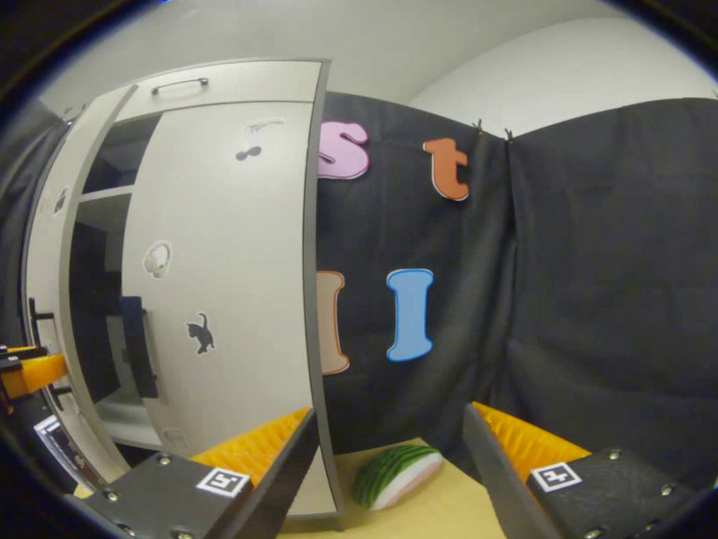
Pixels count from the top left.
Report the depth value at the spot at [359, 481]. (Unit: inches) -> 20.5 inches
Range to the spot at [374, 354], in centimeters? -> 76.6 centimeters
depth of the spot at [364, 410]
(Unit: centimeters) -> 75.9 centimeters
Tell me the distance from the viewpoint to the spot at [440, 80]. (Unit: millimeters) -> 1694 millimeters
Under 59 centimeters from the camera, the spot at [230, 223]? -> Yes
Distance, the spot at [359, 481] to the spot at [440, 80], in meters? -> 2.648 meters
